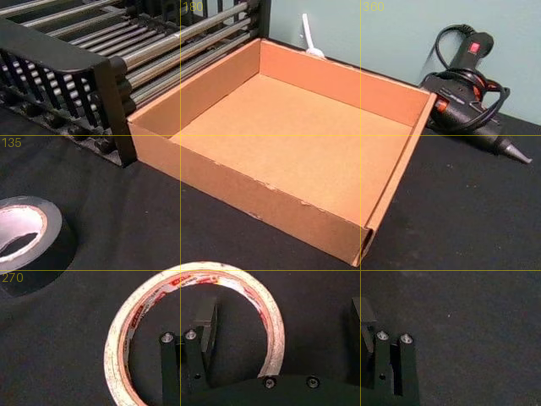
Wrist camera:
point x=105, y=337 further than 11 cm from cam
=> yes
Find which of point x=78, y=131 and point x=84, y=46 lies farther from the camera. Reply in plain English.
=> Point x=84, y=46 is farther.
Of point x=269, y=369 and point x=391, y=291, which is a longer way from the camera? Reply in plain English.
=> Point x=391, y=291, it's more distant.
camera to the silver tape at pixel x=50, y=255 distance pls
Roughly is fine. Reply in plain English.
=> Roughly 19 cm from the viewpoint.
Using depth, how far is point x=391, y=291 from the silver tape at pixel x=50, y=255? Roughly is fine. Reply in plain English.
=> The distance is about 21 cm.
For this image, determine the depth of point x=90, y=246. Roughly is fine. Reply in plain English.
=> About 22 cm from the camera.
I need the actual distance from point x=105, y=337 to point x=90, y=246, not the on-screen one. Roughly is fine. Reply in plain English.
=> approx 7 cm
